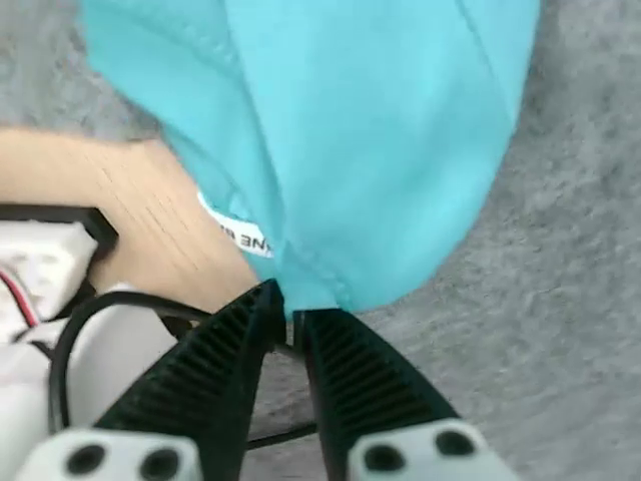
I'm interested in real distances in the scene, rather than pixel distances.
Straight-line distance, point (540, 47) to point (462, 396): 0.132 meters.
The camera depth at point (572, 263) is 0.158 meters.
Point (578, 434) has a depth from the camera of 0.196 meters.
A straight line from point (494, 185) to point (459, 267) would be 0.031 meters long.
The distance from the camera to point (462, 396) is 0.187 meters.
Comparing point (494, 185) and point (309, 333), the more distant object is point (494, 185).
